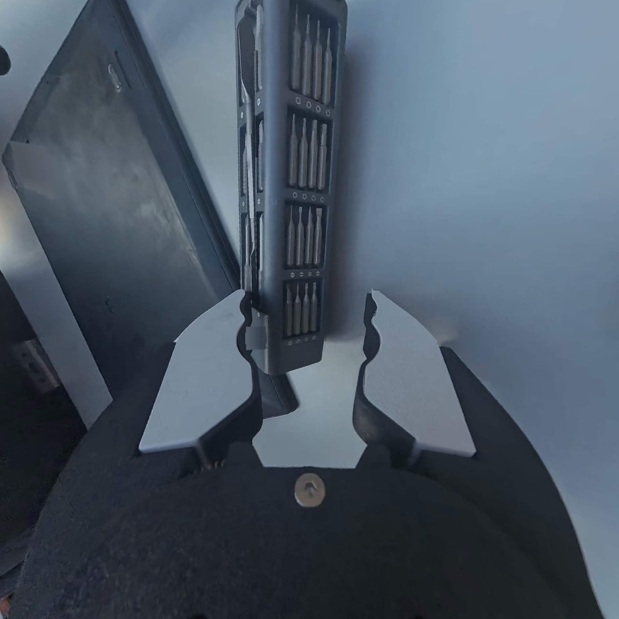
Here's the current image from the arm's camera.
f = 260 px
Compare the bit case located at 301,201 with the spot at 360,181: which one is closer to the camera?
A: the spot at 360,181 B: the bit case located at 301,201
Answer: B
Compare the table located at 469,167 with the spot at 70,27: which one is closer to the camera?
A: the table located at 469,167 B: the spot at 70,27
Answer: A
Compare the spot at 169,226 with the spot at 307,490: which one is closer to the camera?
A: the spot at 169,226 B: the spot at 307,490
Answer: B
Compare the spot at 103,62 with the spot at 578,22: which one is closer to the camera?
A: the spot at 578,22 B: the spot at 103,62
Answer: A
How far is it from the spot at 360,181 over to the table located at 469,167?
A: 73 millimetres B: 52 millimetres C: 36 millimetres
Answer: B
Give me the depth of the spot at 435,108.
A: 122 millimetres B: 26 millimetres C: 73 millimetres D: 43 millimetres
Answer: A
